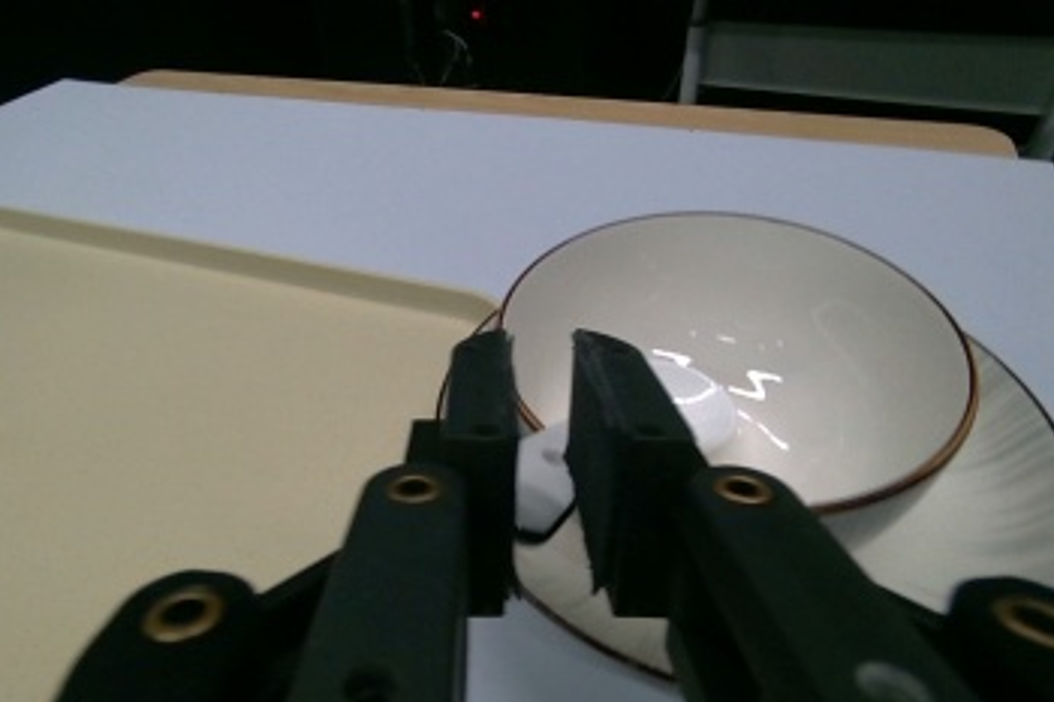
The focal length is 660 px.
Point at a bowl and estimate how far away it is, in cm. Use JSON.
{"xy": [805, 351], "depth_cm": 20.2}
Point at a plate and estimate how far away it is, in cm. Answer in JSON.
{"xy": [992, 519], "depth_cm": 18.3}
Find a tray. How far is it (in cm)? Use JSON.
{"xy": [137, 399], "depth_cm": 27.4}
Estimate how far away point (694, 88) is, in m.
1.572
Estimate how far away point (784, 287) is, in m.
0.203
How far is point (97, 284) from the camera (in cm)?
34.3
